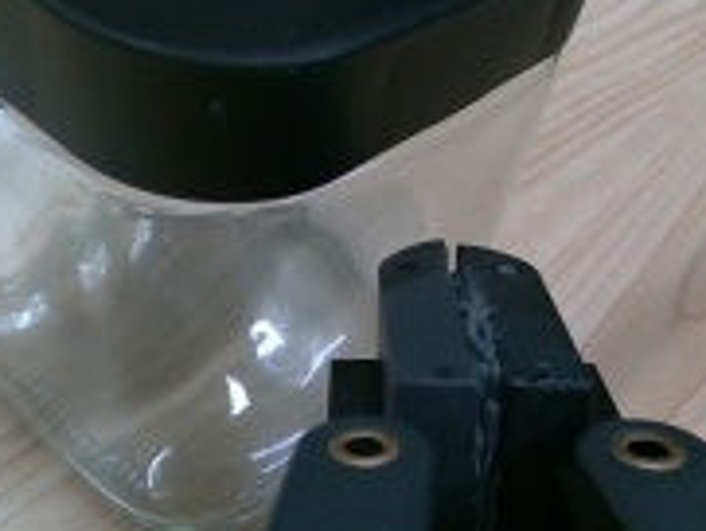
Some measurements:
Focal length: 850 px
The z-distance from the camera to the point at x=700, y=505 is seven centimetres.
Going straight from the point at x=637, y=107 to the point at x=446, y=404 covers seventeen centimetres.
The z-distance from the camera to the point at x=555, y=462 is eight centimetres.
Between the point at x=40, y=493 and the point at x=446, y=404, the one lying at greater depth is the point at x=40, y=493.
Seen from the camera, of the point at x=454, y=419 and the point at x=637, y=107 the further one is the point at x=637, y=107.
